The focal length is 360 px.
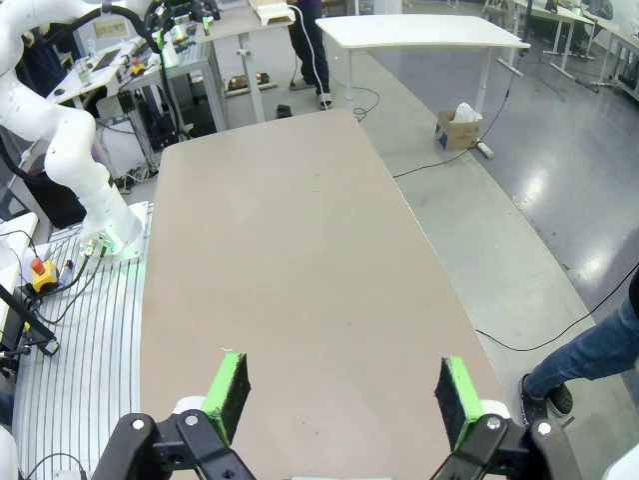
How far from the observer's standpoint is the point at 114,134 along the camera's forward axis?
86.95 inches

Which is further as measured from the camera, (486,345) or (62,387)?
(486,345)

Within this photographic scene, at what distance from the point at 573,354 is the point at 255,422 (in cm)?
105.5

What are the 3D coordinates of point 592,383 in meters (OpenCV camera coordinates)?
(1.296, 0.621, 1.267)

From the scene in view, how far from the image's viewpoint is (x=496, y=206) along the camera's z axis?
2069mm

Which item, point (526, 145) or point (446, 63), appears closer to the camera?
point (526, 145)

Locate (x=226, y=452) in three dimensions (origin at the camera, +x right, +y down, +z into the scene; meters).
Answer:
(-0.024, 0.051, 0.079)

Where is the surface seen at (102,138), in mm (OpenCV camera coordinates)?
(-1620, -849, 2222)

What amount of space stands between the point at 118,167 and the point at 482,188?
268.1 centimetres

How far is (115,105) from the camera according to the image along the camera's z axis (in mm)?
2109

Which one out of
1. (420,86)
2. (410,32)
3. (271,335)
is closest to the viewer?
(271,335)

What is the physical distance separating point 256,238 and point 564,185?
8.040ft

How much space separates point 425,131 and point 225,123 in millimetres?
1546

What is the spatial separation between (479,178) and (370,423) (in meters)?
2.165

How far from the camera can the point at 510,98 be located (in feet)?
10.023

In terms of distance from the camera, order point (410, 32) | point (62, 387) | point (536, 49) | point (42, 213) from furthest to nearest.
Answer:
1. point (536, 49)
2. point (42, 213)
3. point (410, 32)
4. point (62, 387)

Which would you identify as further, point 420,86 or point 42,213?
point 420,86

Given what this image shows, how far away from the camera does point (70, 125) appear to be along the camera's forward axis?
697 mm

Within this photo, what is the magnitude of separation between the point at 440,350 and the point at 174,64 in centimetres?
231.2

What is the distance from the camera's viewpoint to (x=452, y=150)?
247.1 centimetres

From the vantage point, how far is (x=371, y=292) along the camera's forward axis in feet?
2.147

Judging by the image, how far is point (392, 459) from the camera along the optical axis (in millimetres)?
462

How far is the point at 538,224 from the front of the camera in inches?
77.08
